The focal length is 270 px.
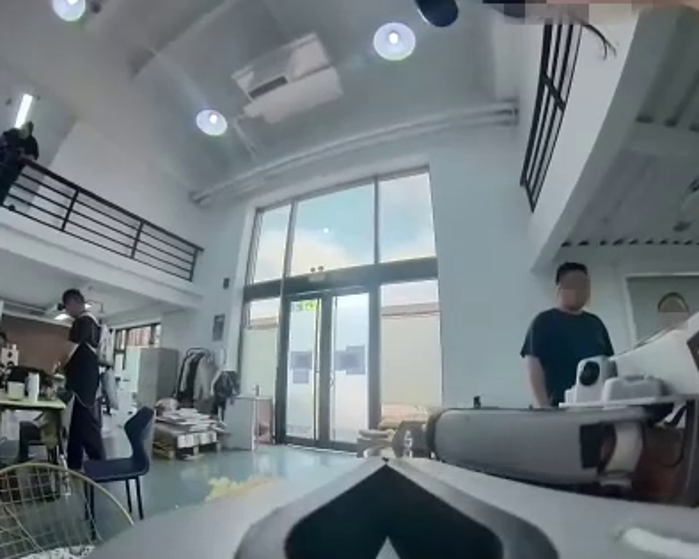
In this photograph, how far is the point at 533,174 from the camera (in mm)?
2737

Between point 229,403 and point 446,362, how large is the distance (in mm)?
3065

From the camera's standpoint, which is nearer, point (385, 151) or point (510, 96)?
point (510, 96)

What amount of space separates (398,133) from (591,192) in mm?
3035

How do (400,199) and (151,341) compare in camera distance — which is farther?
(151,341)

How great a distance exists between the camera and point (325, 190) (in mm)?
4803

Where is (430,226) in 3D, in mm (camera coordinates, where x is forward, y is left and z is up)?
(3789, -1152, 794)

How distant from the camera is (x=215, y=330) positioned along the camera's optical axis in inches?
173.25

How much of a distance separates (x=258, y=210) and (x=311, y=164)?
1.438 m

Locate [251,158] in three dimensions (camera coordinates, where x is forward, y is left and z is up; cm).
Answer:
(520.8, 197.8, 244.3)

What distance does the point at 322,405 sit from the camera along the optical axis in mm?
3574

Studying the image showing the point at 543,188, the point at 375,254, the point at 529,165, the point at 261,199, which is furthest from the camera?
the point at 261,199

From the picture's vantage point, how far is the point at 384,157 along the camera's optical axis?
415.8cm

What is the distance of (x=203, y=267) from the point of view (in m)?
5.125

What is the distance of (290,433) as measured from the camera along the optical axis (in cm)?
361.2

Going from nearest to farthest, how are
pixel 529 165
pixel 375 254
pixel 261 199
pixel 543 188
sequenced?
pixel 543 188, pixel 529 165, pixel 375 254, pixel 261 199

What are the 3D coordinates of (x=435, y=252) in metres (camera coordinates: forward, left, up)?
(3.409, -1.115, 0.367)

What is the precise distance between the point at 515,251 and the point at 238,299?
4342 millimetres

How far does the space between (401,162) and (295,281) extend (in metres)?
2.540

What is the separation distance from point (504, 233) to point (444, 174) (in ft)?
4.172

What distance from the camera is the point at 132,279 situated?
3788 millimetres

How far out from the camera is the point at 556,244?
85.18 inches

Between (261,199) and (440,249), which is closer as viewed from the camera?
(440,249)
